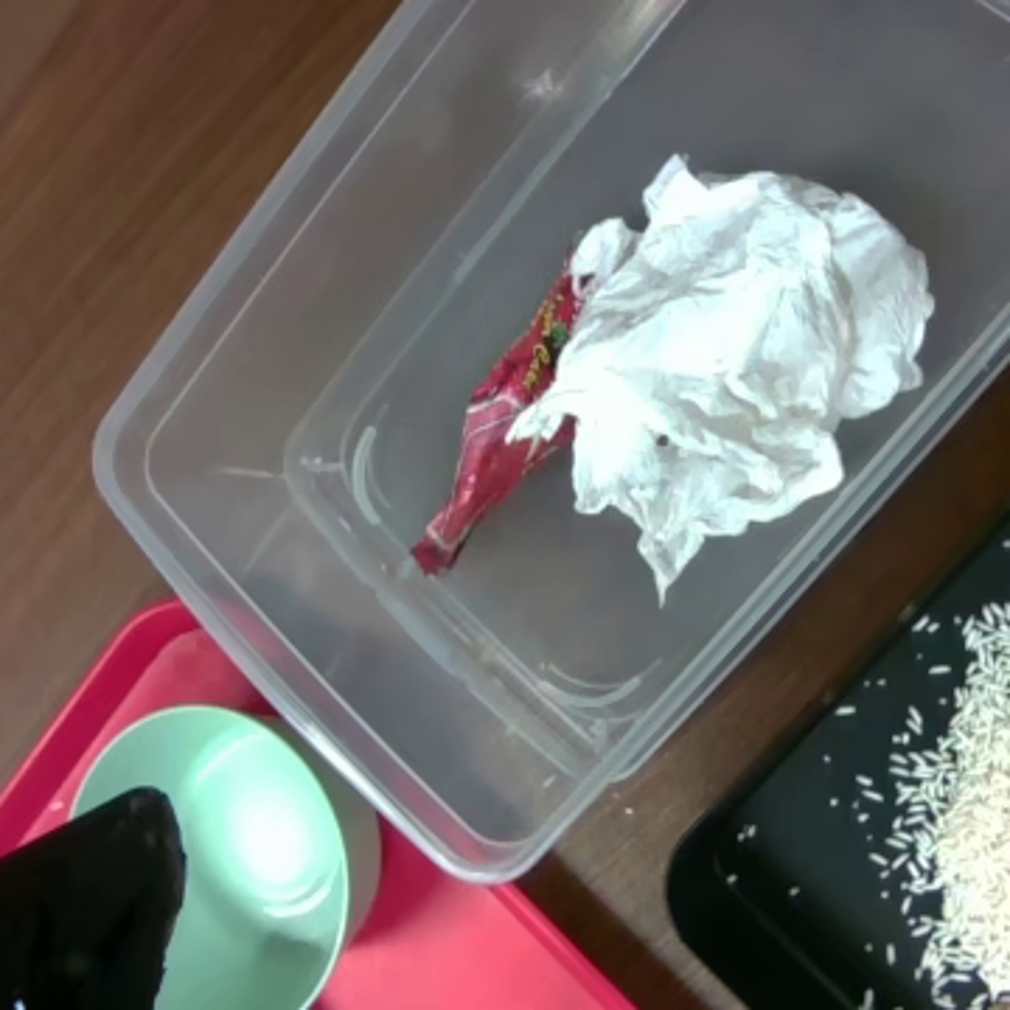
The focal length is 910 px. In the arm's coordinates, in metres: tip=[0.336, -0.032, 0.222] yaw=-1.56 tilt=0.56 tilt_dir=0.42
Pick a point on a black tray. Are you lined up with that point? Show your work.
Black tray: at (786, 924)
Spot straight below the gripper: (780, 655)
Gap right in the image ≈ 0.002 m
Gap up in the image ≈ -0.092 m
Image right, in the arm's axes = (cos(yaw), sin(yaw)) = (cos(-1.56), sin(-1.56)) = (0.011, -1.000)
Image up, in the arm's axes = (-sin(yaw), cos(yaw)) = (1.000, 0.011)
Move = gap right × image right + gap up × image up = 0.002 × (0.011, -1.000) + (-0.092) × (1.000, 0.011) = (-0.092, -0.003) m
Goal = tip + move = (0.336, -0.032) + (-0.092, -0.003) = (0.244, -0.035) m
Distance to move = √((-0.092)² + (-0.003)²) = 0.092 m
Lined up (within 0.02 m)? 0.092 ≥ 0.02, so no
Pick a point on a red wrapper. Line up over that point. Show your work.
Red wrapper: at (500, 461)
Spot straight below the gripper: (780, 655)
Gap right in the image ≈ -0.097 m
Gap up in the image ≈ 0.068 m
Image right, in the arm's axes = (cos(yaw), sin(yaw)) = (cos(-1.56), sin(-1.56)) = (0.011, -1.000)
Image up, in the arm's axes = (-sin(yaw), cos(yaw)) = (1.000, 0.011)
Move = gap right × image right + gap up × image up = -0.097 × (0.011, -1.000) + 0.068 × (1.000, 0.011) = (0.067, 0.098) m
Goal = tip + move = (0.336, -0.032) + (0.067, 0.098) = (0.403, 0.066) m
Distance to move = √(0.067² + 0.098²) = 0.119 m
Lined up before moving (within 0.02 m)? 0.119 ≥ 0.02, so no
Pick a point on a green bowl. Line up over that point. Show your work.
Green bowl: at (265, 910)
Spot straight below the gripper: (780, 655)
Gap right in the image ≈ -0.194 m
Gap up in the image ≈ -0.102 m
Image right, in the arm's axes = (cos(yaw), sin(yaw)) = (cos(-1.56), sin(-1.56)) = (0.011, -1.000)
Image up, in the arm's axes = (-sin(yaw), cos(yaw)) = (1.000, 0.011)
Move = gap right × image right + gap up × image up = -0.194 × (0.011, -1.000) + (-0.102) × (1.000, 0.011) = (-0.104, 0.193) m
Goal = tip + move = (0.336, -0.032) + (-0.104, 0.193) = (0.232, 0.161) m
Distance to move = √((-0.104)² + 0.193²) = 0.219 m
Lined up before moving (within 0.02 m)? 0.219 ≥ 0.02, so no
